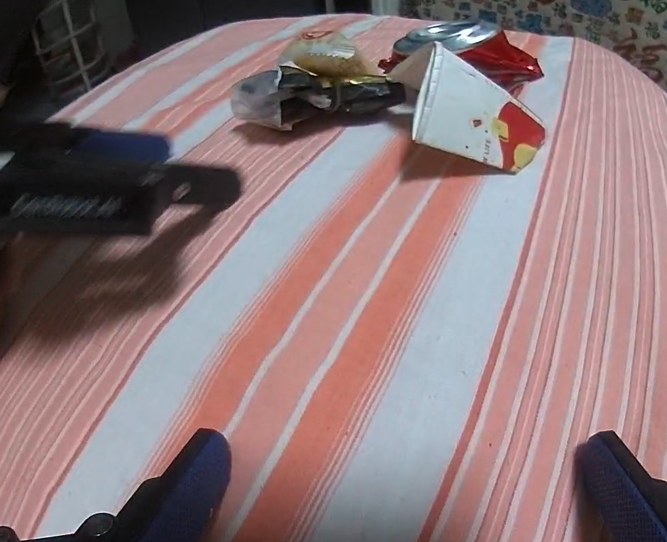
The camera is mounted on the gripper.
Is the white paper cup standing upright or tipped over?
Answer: tipped over
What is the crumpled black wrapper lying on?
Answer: a striped cloth
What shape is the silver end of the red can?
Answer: round
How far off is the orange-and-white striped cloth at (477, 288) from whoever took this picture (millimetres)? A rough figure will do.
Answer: Close to 133 mm.
